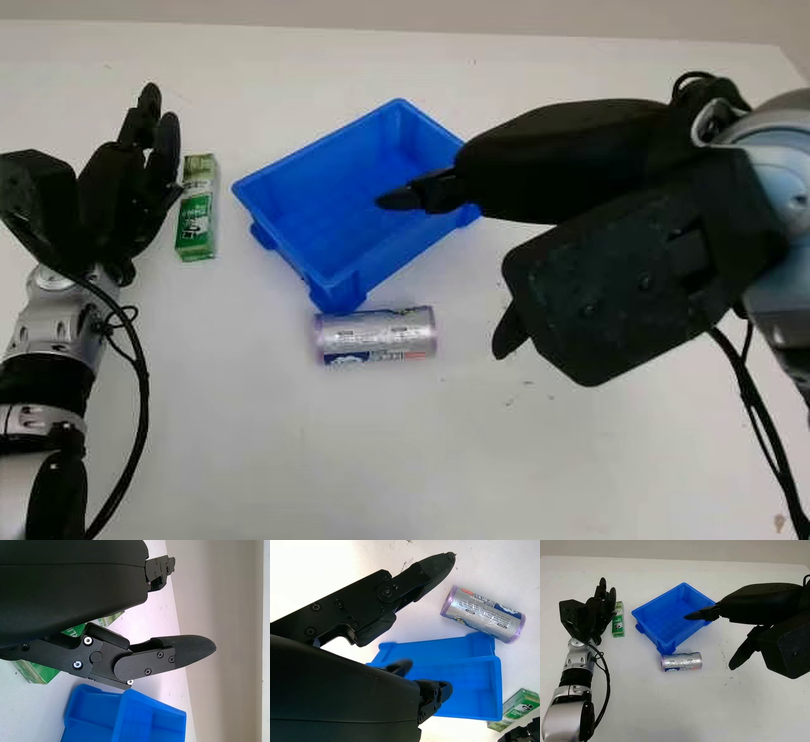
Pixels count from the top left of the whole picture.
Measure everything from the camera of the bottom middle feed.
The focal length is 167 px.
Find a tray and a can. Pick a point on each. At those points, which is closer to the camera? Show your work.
Tray: at (459, 679), depth ≈ 37.8 cm
Can: at (482, 613), depth ≈ 23.7 cm
Comparison: 23.7 < 37.8
Closer to the camera: can
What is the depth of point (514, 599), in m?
0.250
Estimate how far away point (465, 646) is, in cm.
28.9
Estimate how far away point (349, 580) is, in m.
0.306
